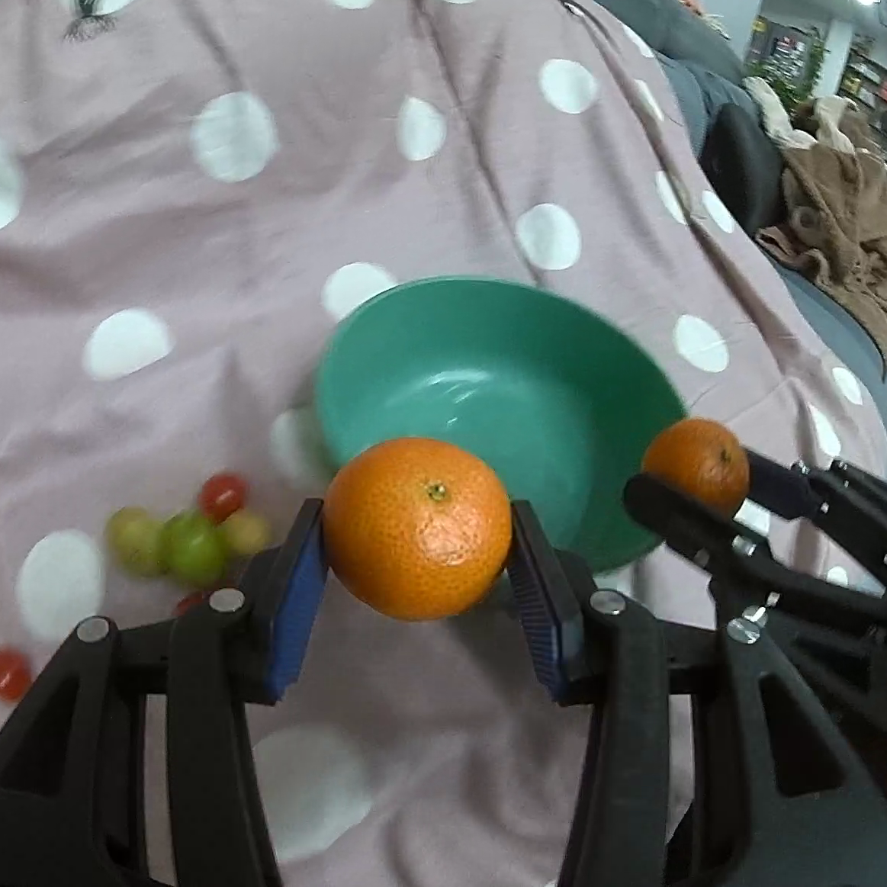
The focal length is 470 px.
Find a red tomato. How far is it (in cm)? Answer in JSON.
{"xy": [224, 493], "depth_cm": 23.4}
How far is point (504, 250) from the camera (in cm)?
43.8
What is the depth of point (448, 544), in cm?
9.3
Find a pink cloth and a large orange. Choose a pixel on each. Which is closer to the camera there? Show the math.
Pink cloth: pixel (101, 210), depth ≈ 25.2 cm
Large orange: pixel (415, 513), depth ≈ 9.5 cm
Depths: 9.5 < 25.2
Closer: large orange
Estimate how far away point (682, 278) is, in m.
0.440
